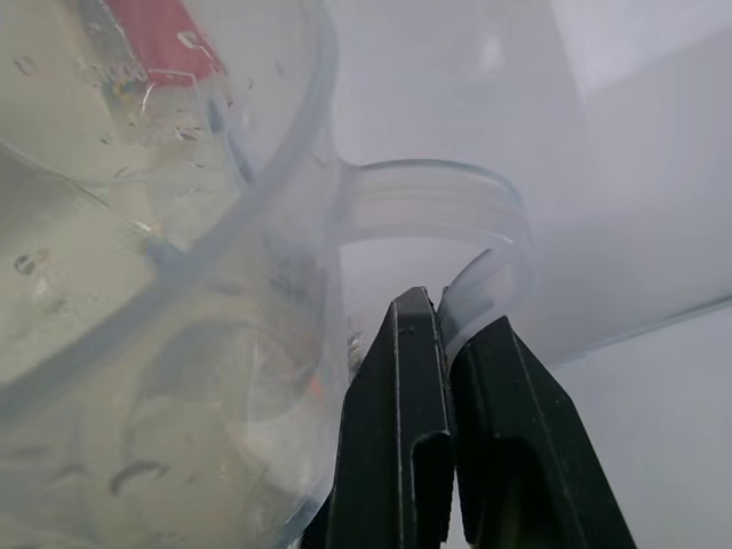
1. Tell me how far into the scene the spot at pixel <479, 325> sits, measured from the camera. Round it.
8 cm
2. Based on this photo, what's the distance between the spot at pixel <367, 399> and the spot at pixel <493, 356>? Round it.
2 cm
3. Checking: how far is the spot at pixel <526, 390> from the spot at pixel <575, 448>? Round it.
1 cm
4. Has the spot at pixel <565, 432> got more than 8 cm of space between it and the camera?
No
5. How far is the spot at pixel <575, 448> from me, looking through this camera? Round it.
6 cm
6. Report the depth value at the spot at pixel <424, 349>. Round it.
7 cm
